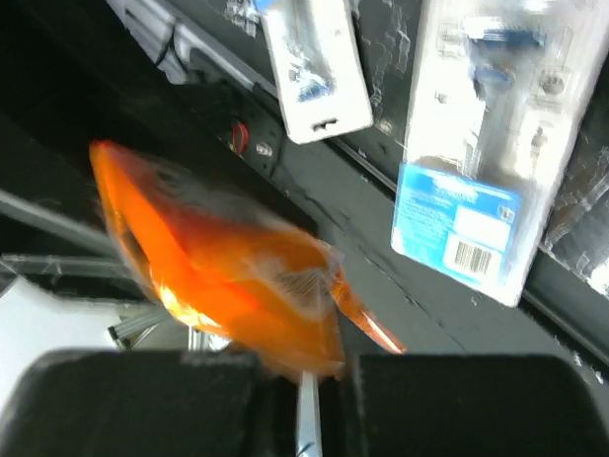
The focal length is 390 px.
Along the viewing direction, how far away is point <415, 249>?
around 11 inches
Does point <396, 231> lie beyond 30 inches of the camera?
nope
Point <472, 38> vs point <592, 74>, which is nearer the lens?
point <592, 74>
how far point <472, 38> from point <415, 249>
around 6 inches
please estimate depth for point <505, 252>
around 9 inches
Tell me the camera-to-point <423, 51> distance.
around 10 inches
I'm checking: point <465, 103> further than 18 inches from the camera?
nope
